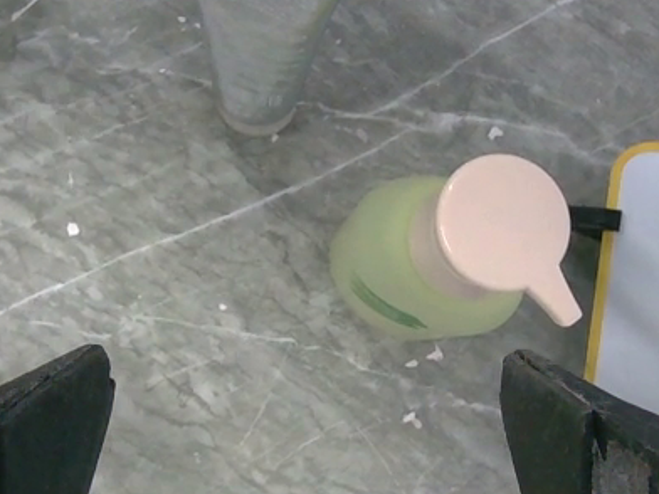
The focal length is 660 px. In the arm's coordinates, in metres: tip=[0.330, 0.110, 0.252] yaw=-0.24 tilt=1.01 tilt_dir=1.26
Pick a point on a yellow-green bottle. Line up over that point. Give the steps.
Yellow-green bottle: at (436, 257)
Going straight down, the gripper lands at: (277, 357)
Error right in the image ≈ 0.050 m
Error up in the image ≈ 0.035 m
Image right, in the arm's axes = (cos(yaw), sin(yaw)) = (cos(-0.24), sin(-0.24)) = (0.971, -0.238)
Image up, in the arm's axes = (-sin(yaw), cos(yaw)) = (0.238, 0.971)
Move = error right * image right + error up * image up = 0.050 * (0.971, -0.238) + 0.035 * (0.238, 0.971) = (0.057, 0.022) m
New position = tip + move = (0.330, 0.110) + (0.057, 0.022) = (0.387, 0.132) m
Distance to move = sqrt(0.057^2 + 0.022^2) = 0.061 m
Lined up before the move (within 0.02 m)? 0.061 >= 0.02, so no
